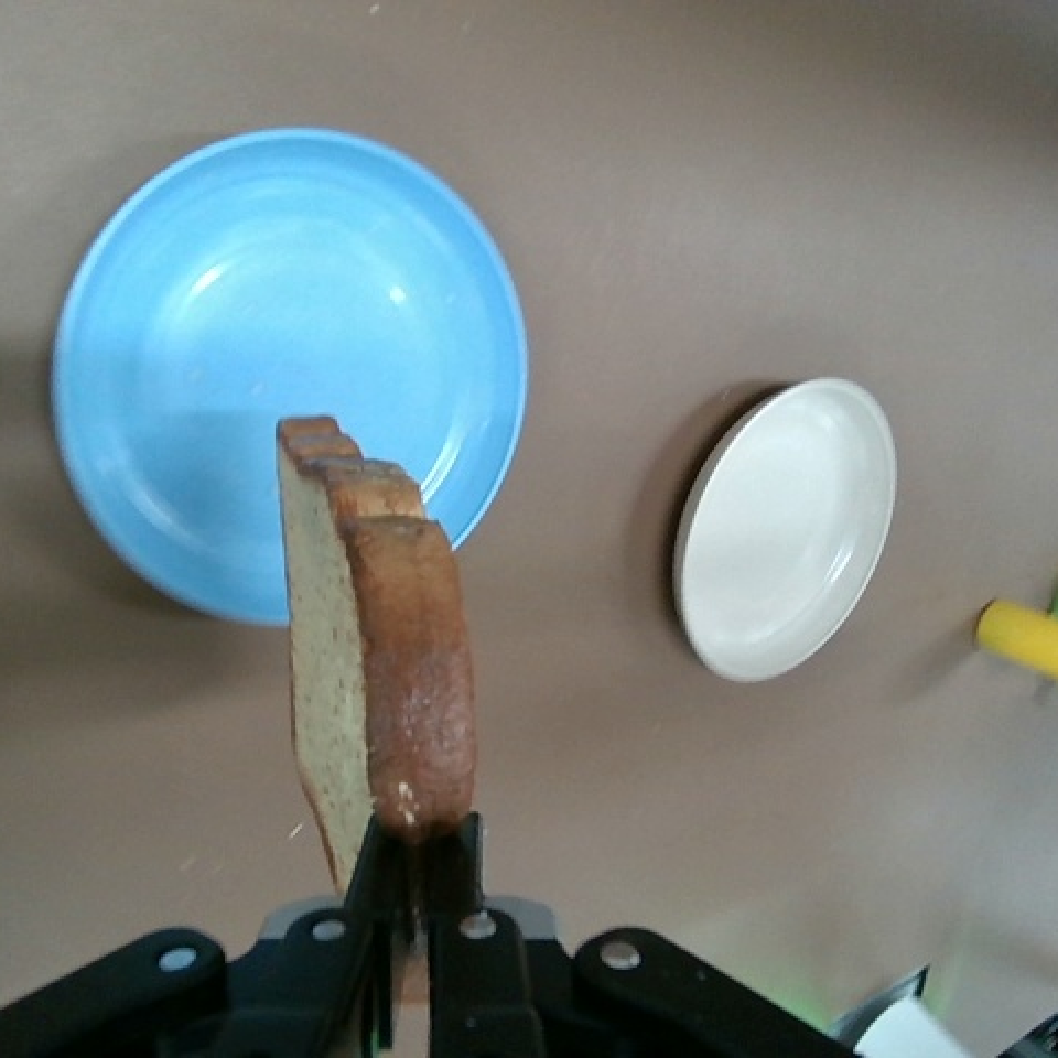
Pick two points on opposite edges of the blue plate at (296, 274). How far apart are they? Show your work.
Physical span ≈ 20.3 cm
Opposite edges: (67, 465), (505, 268)
Apparent span = √((505 - 67)² + (465 - 268)²) = 480 px
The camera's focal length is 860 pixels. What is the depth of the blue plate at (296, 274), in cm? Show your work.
Depth = focal length · physical span / apparent span = 860 · 20.3 / 480 = 36.4 cm
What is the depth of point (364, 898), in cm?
12.8
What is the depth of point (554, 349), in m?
0.441
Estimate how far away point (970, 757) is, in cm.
87.0
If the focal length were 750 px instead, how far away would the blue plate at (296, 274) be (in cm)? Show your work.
Depth = focal length · physical span / apparent span = 750 · 20.3 / 480 = 31.7 cm
